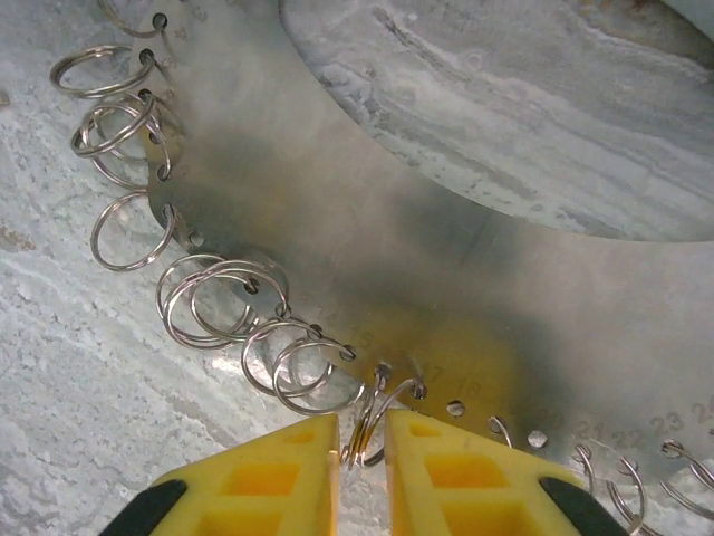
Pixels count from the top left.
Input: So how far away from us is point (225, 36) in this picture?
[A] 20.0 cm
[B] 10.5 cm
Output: [B] 10.5 cm
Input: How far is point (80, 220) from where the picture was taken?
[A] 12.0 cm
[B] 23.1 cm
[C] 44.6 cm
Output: [A] 12.0 cm
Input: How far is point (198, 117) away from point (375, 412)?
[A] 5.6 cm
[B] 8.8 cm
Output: [B] 8.8 cm
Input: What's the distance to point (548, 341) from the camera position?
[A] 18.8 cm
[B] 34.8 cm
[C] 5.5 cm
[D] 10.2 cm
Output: [D] 10.2 cm
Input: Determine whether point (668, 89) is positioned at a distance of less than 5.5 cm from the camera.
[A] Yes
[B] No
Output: [B] No
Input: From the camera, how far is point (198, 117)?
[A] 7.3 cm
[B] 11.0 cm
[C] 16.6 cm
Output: [B] 11.0 cm
